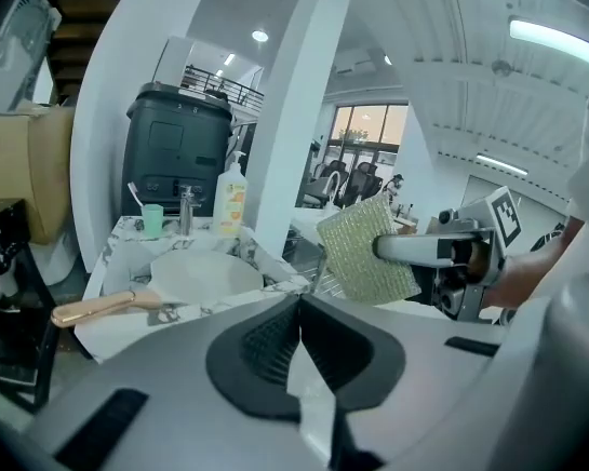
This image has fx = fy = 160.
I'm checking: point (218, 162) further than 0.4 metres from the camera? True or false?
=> true
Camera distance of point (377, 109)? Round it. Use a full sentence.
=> The range from the camera to point (377, 109) is 4.6 metres.
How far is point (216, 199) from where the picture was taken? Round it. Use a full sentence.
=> The image puts point (216, 199) at a depth of 0.5 metres.
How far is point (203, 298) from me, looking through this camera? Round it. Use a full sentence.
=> In camera coordinates, point (203, 298) has a depth of 0.4 metres.
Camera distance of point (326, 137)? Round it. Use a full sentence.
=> Seen from the camera, point (326, 137) lies at a depth of 6.0 metres.
